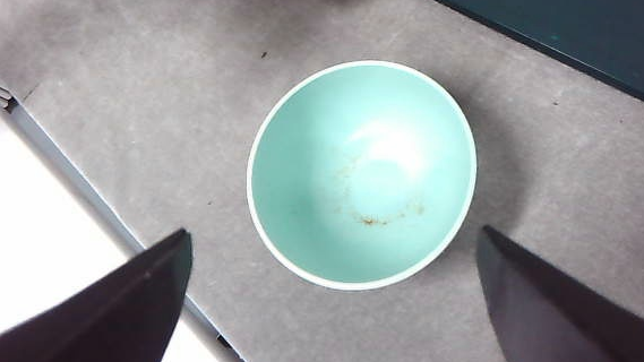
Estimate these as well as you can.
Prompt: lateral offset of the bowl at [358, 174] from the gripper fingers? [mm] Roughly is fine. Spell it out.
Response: Fifteen millimetres right.

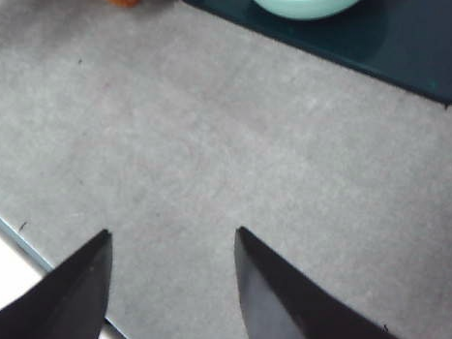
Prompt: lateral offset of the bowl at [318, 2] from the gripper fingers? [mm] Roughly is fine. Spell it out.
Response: One hundred millimetres right.

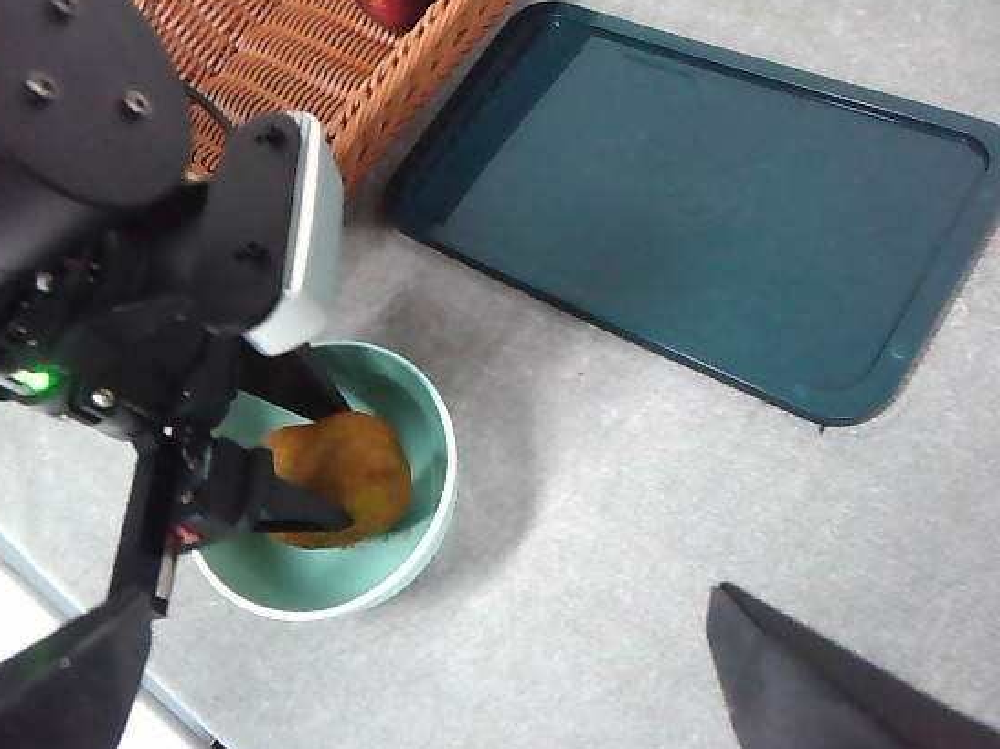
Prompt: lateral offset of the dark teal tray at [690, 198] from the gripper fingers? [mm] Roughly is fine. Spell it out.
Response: One hundred twenty-six millimetres right.

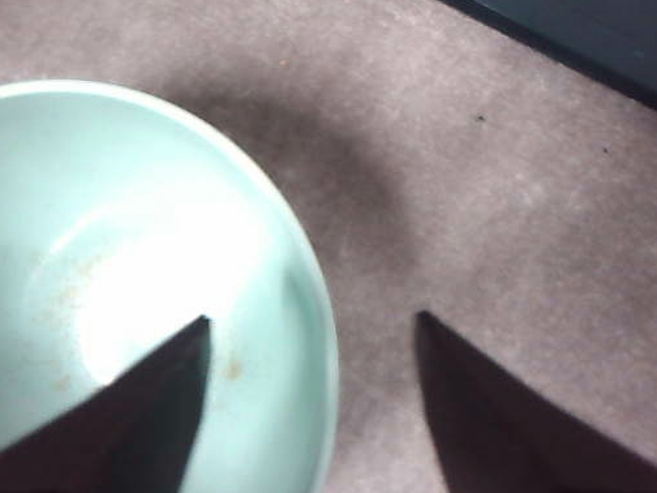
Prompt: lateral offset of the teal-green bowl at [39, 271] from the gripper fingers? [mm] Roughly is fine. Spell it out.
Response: Seventy-nine millimetres left.

